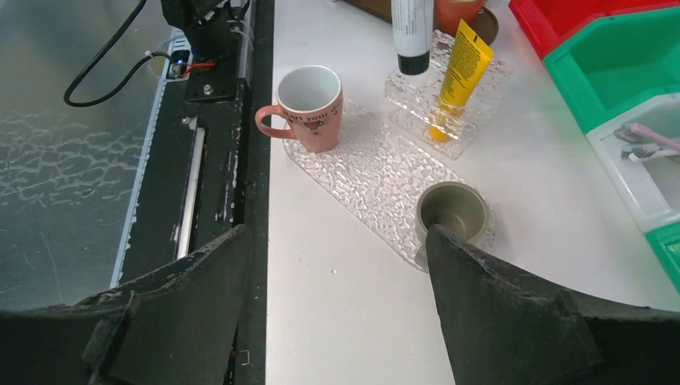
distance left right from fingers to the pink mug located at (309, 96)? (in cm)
left 3.6 cm
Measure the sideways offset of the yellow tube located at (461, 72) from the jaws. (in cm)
right 11.3 cm
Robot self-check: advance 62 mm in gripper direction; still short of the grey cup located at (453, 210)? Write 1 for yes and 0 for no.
1
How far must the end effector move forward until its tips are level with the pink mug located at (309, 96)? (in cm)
24.8 cm
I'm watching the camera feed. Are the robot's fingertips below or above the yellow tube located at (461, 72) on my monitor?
below
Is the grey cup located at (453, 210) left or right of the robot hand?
right
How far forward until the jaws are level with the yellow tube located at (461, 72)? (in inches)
8.2 in
